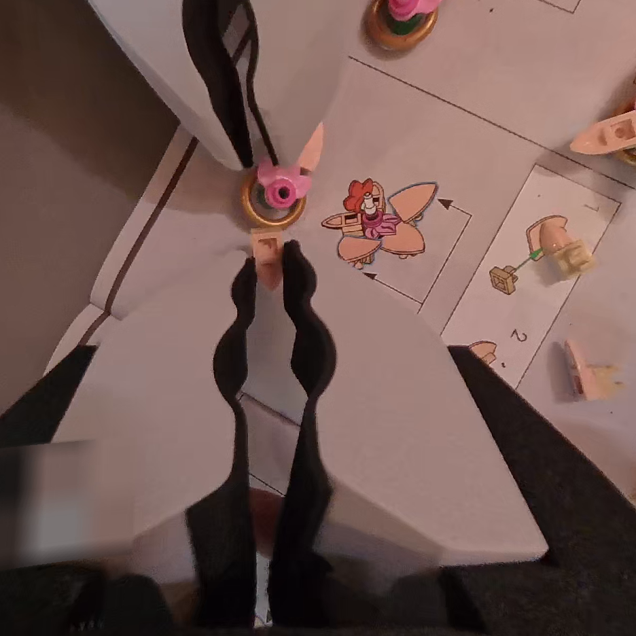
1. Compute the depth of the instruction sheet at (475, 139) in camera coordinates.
About 15.5 centimetres
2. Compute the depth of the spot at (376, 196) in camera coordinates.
About 15.7 centimetres
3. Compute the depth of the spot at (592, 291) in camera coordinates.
About 15.3 centimetres
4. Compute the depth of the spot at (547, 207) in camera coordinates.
About 15.3 centimetres
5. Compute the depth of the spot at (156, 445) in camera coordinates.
About 7.5 centimetres
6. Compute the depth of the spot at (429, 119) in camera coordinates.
About 15.6 centimetres
